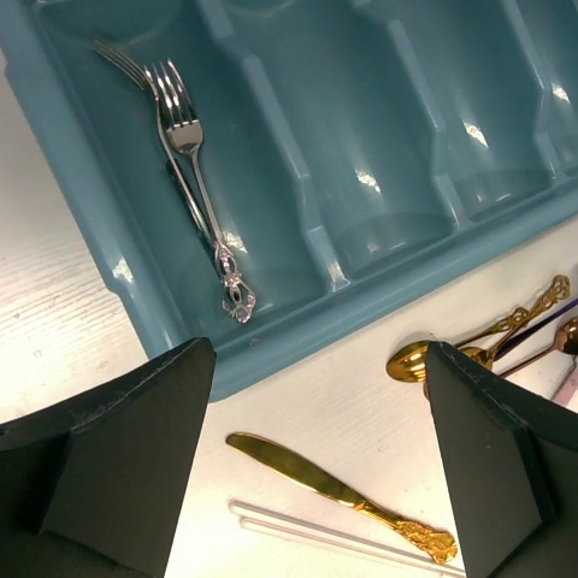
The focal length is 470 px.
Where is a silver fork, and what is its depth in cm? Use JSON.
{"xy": [182, 123], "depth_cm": 35.0}
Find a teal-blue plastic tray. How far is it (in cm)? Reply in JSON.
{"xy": [394, 141], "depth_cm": 39.4}
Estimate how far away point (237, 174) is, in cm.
36.2
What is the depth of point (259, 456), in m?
0.362
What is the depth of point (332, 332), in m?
0.298
